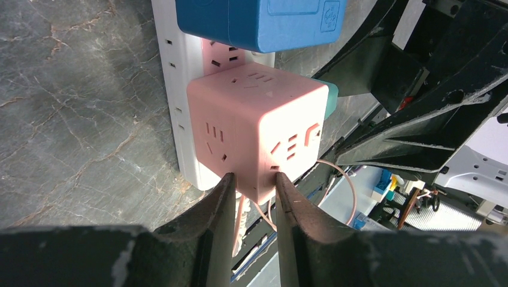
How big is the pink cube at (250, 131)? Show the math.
Real size ≈ 8.0 cm
Edge pixels: (191, 122), (319, 143)
Apparent size = √((319 − 191)² + (143 − 122)²) = 130 px
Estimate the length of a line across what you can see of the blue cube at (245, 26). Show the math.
Real size ≈ 7.8 cm
Edge pixels: (179, 26), (341, 26)
Apparent size = 341 − 179 = 162 px
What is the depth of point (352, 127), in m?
0.47
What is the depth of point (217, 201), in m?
0.10
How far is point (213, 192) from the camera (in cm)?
10.9
